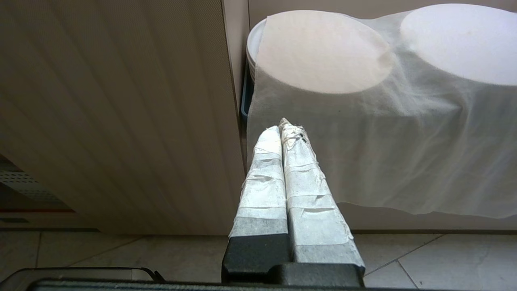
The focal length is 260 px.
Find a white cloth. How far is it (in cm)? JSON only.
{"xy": [363, 133], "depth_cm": 39.6}
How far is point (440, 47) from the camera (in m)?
0.425
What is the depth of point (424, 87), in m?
0.401
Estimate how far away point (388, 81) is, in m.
0.388
